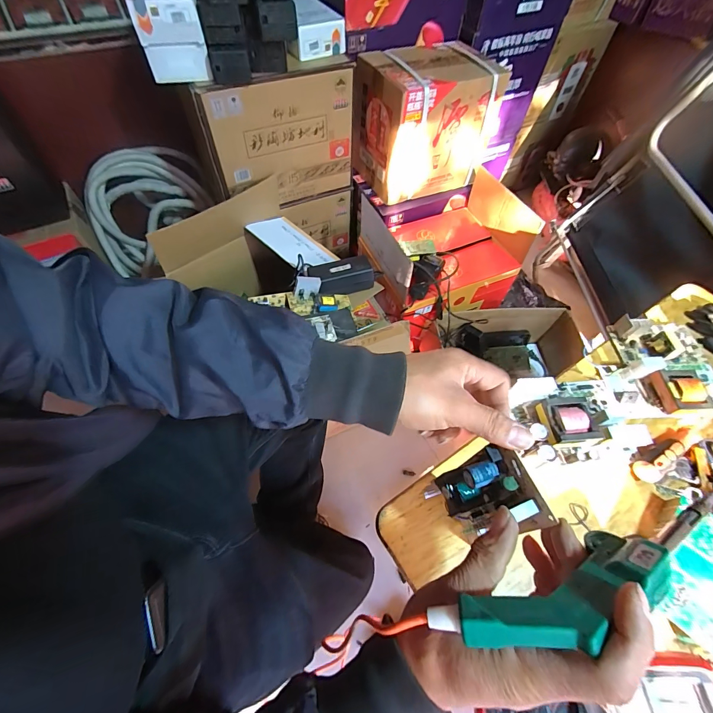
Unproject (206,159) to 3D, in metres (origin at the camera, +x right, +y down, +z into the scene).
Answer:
(-0.484, -0.639, 1.125)

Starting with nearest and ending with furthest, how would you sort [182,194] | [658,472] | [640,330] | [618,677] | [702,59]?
[618,677] < [658,472] < [640,330] < [702,59] < [182,194]

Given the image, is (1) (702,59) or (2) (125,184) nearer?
(1) (702,59)

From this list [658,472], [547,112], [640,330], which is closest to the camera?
[658,472]

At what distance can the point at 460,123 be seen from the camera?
909 millimetres

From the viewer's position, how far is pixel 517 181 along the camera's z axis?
1.621 meters

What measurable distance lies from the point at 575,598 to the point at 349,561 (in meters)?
0.519

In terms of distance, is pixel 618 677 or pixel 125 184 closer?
pixel 618 677

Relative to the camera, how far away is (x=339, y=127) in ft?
3.060

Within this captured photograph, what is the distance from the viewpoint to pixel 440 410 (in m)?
0.259

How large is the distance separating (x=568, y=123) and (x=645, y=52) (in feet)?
0.931

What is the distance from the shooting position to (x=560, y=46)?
112.7cm

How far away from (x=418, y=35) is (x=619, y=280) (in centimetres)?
85.4

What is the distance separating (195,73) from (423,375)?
84.7 cm

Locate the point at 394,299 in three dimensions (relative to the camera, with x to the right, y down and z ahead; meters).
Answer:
(0.098, -0.146, 0.900)

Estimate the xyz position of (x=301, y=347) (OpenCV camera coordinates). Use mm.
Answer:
(-40, -6, 251)

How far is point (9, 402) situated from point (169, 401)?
93 millimetres

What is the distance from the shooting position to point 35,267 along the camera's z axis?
0.222m

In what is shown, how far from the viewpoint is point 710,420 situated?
1.482ft

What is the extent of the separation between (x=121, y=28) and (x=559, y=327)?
4.616 ft

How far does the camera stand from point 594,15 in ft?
3.704

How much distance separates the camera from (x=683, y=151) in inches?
33.19

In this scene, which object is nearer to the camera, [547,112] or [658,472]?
[658,472]
